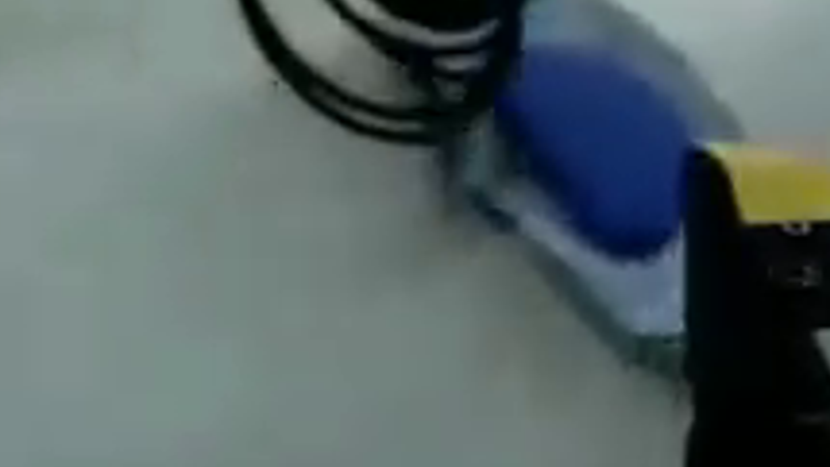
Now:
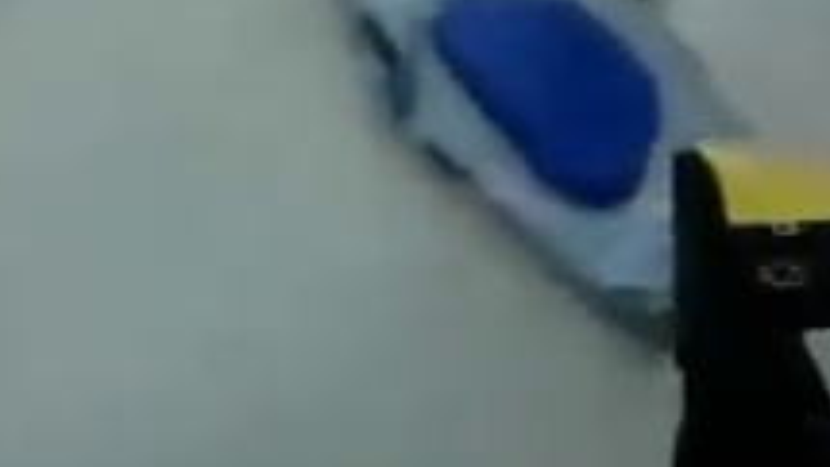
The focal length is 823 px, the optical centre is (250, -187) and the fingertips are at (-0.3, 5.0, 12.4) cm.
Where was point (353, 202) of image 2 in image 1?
[384, 242]
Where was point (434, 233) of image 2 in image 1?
[464, 275]
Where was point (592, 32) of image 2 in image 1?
[628, 85]
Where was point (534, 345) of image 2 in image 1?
[561, 384]
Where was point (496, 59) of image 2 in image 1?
[536, 110]
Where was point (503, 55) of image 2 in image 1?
[544, 107]
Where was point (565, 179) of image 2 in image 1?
[601, 229]
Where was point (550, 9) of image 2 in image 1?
[588, 63]
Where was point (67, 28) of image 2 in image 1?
[123, 61]
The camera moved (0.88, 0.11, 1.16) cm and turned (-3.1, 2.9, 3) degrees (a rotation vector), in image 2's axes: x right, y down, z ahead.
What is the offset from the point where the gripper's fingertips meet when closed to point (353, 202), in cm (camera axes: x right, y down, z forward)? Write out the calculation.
Same point in image 1: (384, 242)
Lens distortion: too large to triangulate
Estimated depth ≈ 24.4 cm
Right of the camera ≈ 3.3 cm
Down from the camera ≈ 12.6 cm
Offset = (right, down, depth) - fingertips = (3.3, 12.6, 24.4) - (-0.3, 5.0, 12.4) = (3.6, 7.6, 12.0) cm
Would the fingertips close on that exact spot? no
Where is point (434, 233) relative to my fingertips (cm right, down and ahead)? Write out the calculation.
Same point in image 1: (464, 275)
Lens distortion: too large to triangulate
Estimated depth ≈ 23.4 cm
Right of the camera ≈ 5.9 cm
Down from the camera ≈ 13.4 cm
Offset = (right, down, depth) - fingertips = (5.9, 13.4, 23.4) - (-0.3, 5.0, 12.4) = (6.2, 8.4, 11.0) cm
Would the fingertips close on that exact spot? no
